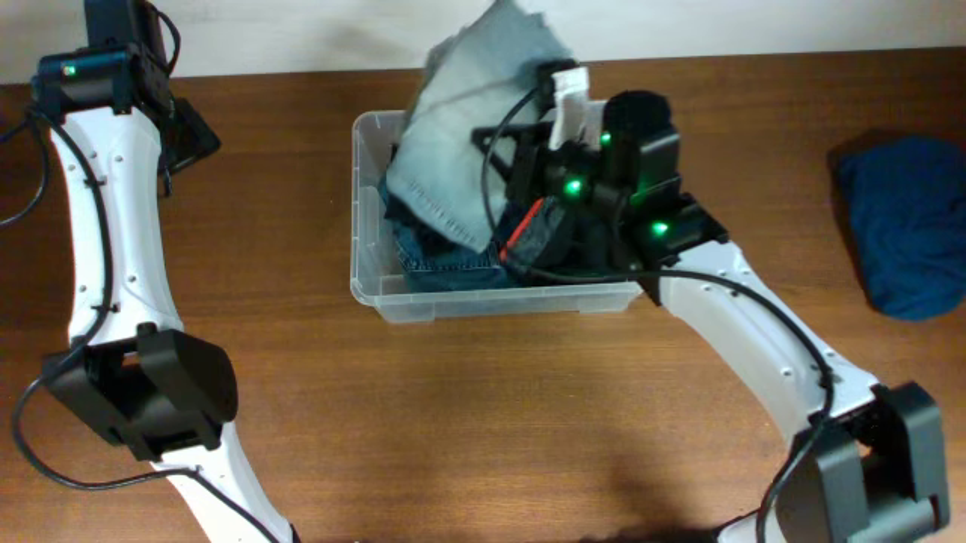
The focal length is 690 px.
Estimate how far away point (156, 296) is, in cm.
49.2
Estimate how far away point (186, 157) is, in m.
0.71
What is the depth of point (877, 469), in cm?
46.9
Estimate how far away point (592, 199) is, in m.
0.66
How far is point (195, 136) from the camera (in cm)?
71.5
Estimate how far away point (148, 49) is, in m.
0.61
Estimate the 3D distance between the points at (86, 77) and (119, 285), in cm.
16.6
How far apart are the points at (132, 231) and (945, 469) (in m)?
0.57
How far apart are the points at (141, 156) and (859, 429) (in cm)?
55.0
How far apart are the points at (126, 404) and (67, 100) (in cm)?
23.2
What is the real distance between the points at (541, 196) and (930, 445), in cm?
38.5
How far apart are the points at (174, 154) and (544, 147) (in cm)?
37.7
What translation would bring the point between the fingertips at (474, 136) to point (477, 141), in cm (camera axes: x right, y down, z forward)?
0.3, 0.6, -0.6
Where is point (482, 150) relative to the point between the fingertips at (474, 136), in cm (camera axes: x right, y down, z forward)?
0.8, 1.6, -0.7
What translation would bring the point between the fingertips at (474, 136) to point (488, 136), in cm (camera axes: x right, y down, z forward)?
1.4, 0.4, -1.8
